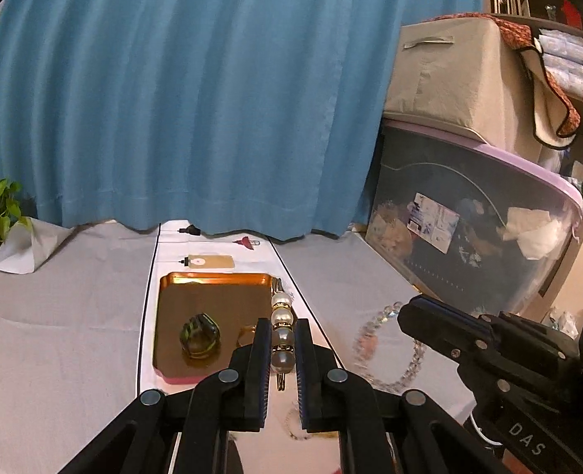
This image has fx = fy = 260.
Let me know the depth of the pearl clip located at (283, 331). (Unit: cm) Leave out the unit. 11.6
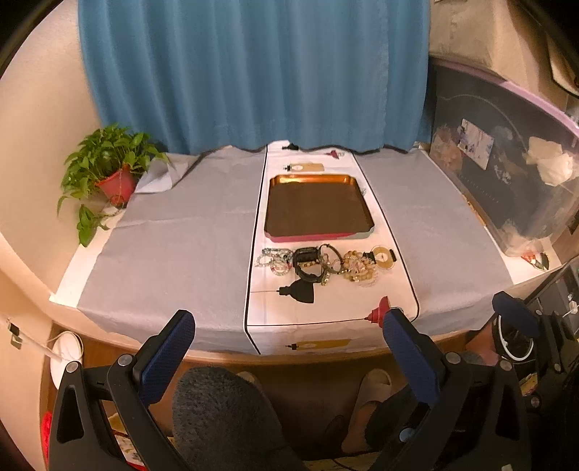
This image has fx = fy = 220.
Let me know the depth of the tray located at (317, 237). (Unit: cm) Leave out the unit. 47.6
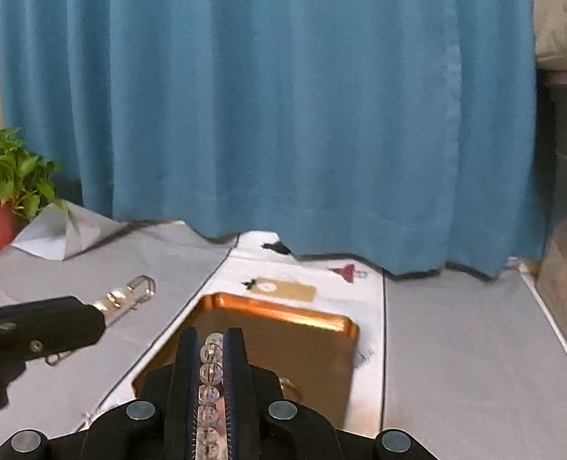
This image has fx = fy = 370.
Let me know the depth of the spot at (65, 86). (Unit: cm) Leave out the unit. 74.4
